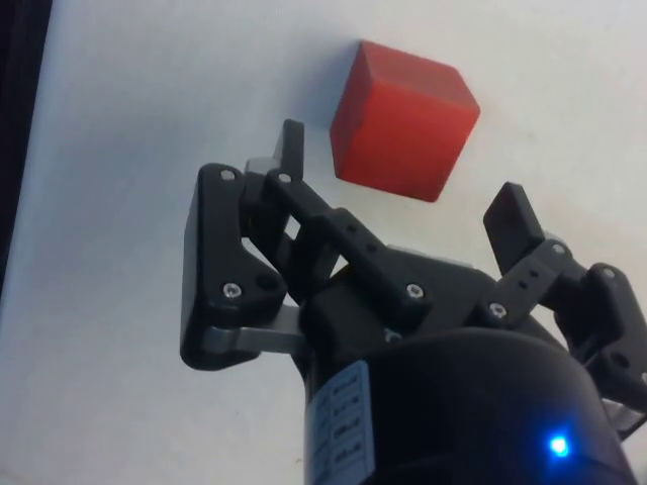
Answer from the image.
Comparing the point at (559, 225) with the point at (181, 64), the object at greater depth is the point at (559, 225).
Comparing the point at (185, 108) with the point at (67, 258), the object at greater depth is the point at (67, 258).
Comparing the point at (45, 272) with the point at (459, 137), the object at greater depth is the point at (45, 272).
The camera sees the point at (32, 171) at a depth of 32 cm.
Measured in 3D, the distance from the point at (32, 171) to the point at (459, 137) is 22 cm.
